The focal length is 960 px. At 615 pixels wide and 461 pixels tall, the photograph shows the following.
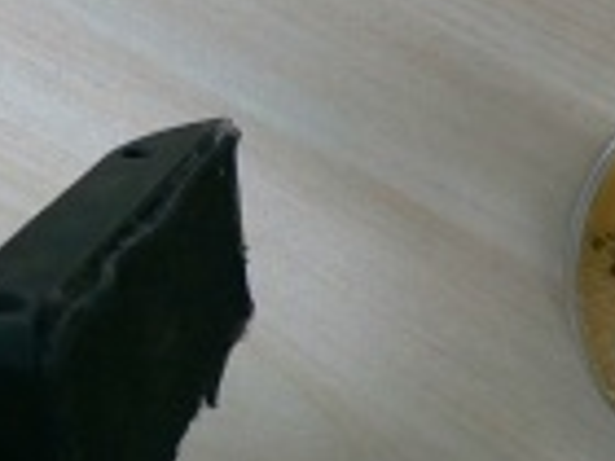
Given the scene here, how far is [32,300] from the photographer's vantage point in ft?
0.233

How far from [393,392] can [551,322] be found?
0.032m

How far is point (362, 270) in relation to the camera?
17.8cm

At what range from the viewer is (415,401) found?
0.179 meters

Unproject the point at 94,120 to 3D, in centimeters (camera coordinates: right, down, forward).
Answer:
(-3.7, -2.0, 18.3)

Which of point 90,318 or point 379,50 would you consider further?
point 379,50

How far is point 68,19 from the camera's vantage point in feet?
0.596

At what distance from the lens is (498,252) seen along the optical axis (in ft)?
0.567

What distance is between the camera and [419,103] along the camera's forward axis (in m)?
0.172

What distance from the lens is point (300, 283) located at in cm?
18.0

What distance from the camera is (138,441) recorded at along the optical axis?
0.267 ft

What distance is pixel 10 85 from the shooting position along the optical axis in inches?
7.30

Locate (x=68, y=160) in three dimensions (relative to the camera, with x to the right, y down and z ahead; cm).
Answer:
(-4.2, -1.3, 18.5)

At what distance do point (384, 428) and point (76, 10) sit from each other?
0.094 m

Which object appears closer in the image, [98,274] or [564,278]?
[98,274]

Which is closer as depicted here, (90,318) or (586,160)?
(90,318)

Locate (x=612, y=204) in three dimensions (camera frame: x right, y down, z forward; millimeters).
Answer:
(48, -4, 146)

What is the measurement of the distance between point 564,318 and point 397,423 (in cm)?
3.6

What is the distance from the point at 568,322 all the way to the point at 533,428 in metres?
0.020

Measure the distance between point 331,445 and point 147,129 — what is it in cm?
6.6
